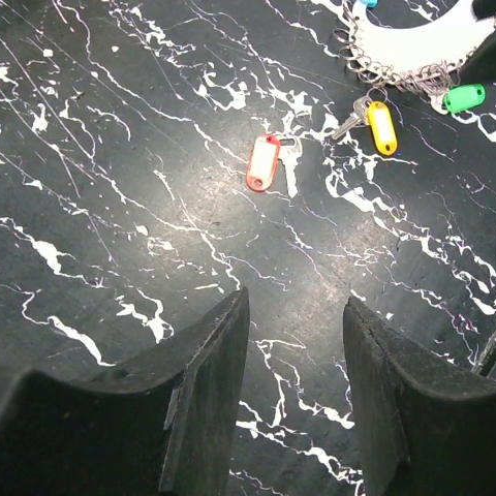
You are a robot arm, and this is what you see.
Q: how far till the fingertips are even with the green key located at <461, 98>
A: 10.9 in.
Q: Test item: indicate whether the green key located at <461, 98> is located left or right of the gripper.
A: Right.
